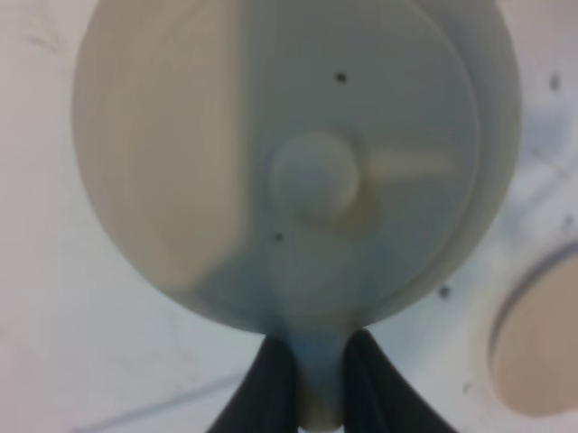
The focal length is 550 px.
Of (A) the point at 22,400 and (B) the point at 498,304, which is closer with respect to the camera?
(A) the point at 22,400

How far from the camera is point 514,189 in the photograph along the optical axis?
263 mm

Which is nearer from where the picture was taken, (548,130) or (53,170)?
(53,170)

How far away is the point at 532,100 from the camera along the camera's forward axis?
9.77 inches

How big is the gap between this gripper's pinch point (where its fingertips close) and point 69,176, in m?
0.120

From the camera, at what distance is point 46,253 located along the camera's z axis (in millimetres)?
204

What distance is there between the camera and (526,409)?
1.013 feet

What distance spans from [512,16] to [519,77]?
25 millimetres

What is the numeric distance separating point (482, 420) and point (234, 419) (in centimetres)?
27.0

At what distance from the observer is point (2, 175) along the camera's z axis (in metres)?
0.190

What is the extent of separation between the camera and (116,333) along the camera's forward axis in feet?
0.733

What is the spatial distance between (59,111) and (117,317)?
0.273ft

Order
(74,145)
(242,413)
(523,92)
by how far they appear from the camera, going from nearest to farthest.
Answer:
(242,413) → (74,145) → (523,92)

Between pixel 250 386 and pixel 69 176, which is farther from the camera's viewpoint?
pixel 69 176

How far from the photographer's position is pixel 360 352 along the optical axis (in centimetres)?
10.3

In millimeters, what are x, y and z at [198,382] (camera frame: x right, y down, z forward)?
(-41, 73, 245)

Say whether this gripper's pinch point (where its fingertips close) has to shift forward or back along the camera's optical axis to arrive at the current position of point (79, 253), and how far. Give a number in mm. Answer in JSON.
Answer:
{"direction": "forward", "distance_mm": 87}

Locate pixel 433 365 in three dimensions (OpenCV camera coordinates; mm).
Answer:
(73, 76, 285)

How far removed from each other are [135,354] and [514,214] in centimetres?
18.5

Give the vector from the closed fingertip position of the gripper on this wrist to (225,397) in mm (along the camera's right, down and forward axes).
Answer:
(-32, 53, 133)

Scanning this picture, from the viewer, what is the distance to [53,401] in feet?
0.741

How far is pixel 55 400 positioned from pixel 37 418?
0.011m

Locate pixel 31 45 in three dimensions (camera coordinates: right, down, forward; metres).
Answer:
(-0.086, -0.057, 0.183)

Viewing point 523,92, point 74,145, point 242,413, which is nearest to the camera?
point 242,413

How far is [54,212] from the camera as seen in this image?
19.9 centimetres

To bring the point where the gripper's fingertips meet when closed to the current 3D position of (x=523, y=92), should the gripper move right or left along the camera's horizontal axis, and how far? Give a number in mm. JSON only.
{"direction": "right", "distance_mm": 99}
